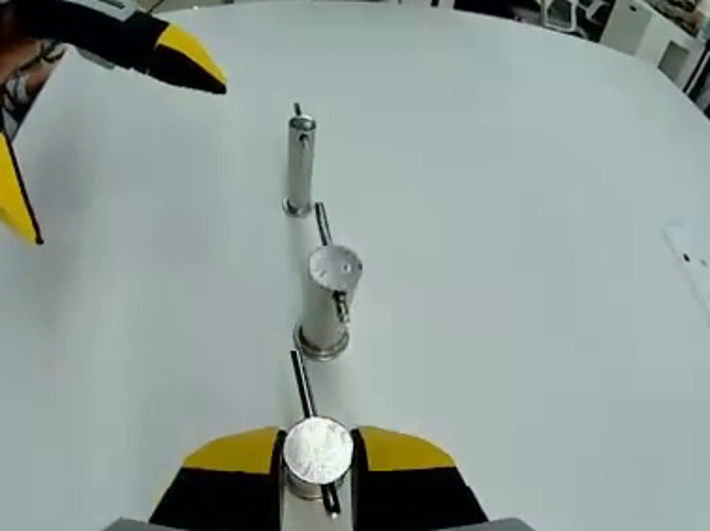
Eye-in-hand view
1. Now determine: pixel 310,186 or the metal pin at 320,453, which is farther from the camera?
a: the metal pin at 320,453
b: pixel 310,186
b: pixel 310,186
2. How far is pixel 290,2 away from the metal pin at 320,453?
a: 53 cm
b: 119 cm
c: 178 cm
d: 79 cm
a: 53 cm
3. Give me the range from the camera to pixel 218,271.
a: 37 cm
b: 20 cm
b: 20 cm
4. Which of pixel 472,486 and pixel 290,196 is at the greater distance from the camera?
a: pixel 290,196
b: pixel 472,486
a: pixel 290,196
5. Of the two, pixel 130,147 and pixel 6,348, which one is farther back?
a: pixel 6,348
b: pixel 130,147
b: pixel 130,147
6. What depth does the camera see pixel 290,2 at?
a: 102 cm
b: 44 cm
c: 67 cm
b: 44 cm
